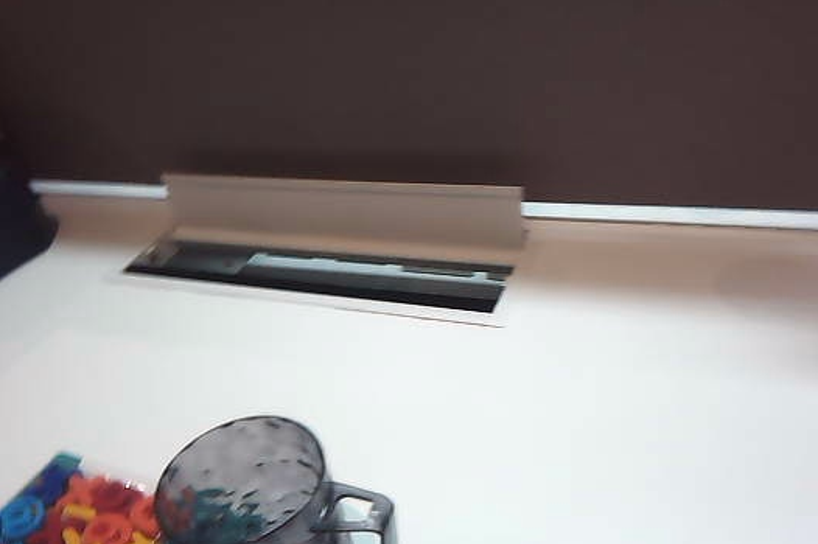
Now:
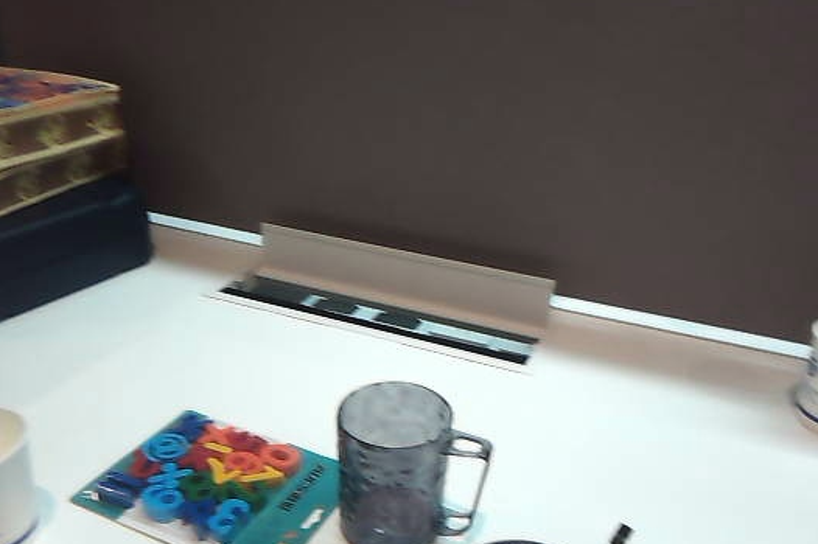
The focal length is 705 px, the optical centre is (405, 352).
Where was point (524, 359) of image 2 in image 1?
[493, 304]
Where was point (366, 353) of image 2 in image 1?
[290, 330]
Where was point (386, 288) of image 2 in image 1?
[324, 230]
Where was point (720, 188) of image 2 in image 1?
[730, 15]
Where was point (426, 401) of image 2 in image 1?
[299, 439]
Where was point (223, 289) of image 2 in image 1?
[128, 269]
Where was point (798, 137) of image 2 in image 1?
out of view
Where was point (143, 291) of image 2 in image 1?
[38, 287]
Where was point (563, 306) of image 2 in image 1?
[547, 214]
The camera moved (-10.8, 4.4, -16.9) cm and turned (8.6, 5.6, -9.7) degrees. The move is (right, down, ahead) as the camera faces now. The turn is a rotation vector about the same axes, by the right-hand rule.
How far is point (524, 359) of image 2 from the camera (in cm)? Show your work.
In image 1: (493, 304)
Lens distortion: small
Without the rotation = (493, 304) rotated by (-8.6, -5.6, 9.7) degrees = (422, 419)
Disparity in x = 422 - 524 = -102 px
Pixels from centre = 422 - 405 = 17 px
Depth = (focal length * move right - pixels from centre * move ahead) / disparity = (705 * (-10.8) - 17 * (-16.9)) / (-102) = (-7614 - (-287.3)) / (-102) = -7326.7 / (-102) = 71.8 cm
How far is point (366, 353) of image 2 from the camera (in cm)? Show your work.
In image 1: (290, 330)
Lens distortion: small
Without the rotation = (290, 330) rotated by (-8.6, -5.6, 9.7) degrees = (214, 411)
Disparity in x = 214 - 366 = -152 px
Pixels from centre = 214 - 405 = -191 px
Depth = (focal length * move right - pixels from centre * move ahead) / disparity = (705 * (-10.8) - (-191) * (-16.9)) / (-152) = (-7614 - 3227.9) / (-152) = -10841.9 / (-152) = 71.3 cm
